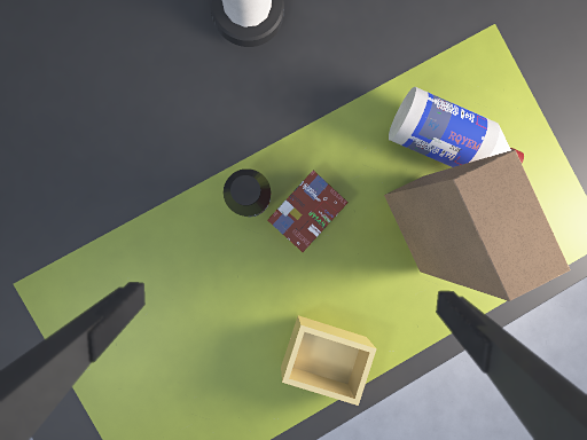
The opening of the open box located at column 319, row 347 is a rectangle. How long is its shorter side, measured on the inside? 56 millimetres
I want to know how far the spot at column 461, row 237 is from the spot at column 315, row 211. 179 millimetres
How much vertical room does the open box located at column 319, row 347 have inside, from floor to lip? 42 millimetres
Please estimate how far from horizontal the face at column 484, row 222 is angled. 0 deg
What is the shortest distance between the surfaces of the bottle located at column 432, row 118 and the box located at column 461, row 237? 16 millimetres
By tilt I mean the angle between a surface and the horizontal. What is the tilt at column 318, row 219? 0 deg
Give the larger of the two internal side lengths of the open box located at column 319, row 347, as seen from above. 80 millimetres
